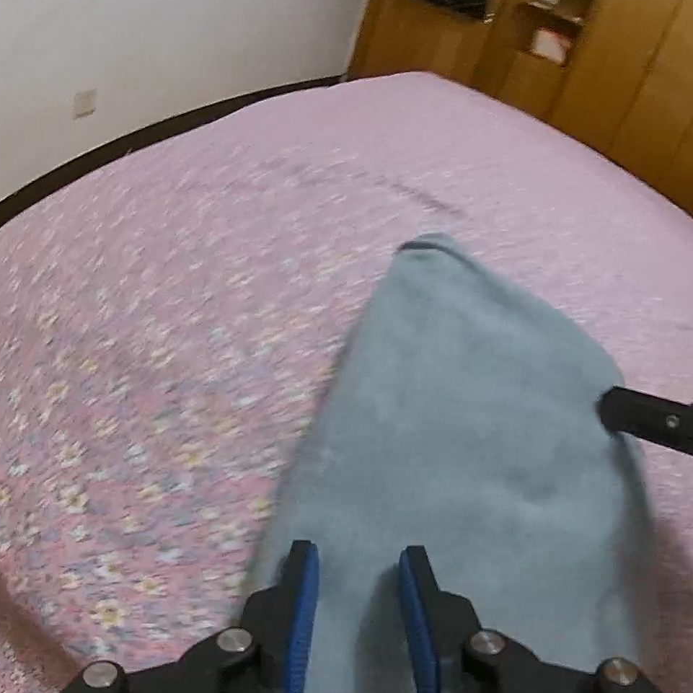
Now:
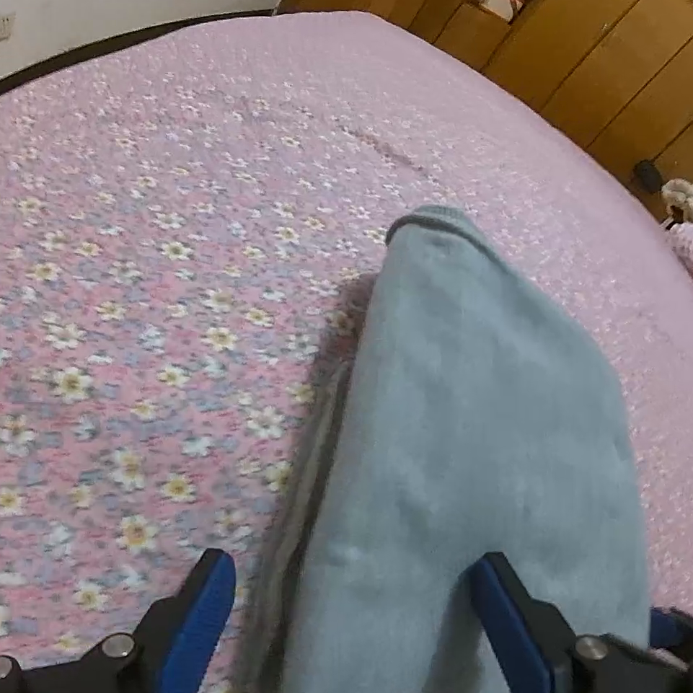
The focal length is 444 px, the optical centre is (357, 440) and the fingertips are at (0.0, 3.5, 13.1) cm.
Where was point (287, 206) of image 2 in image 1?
[328, 247]
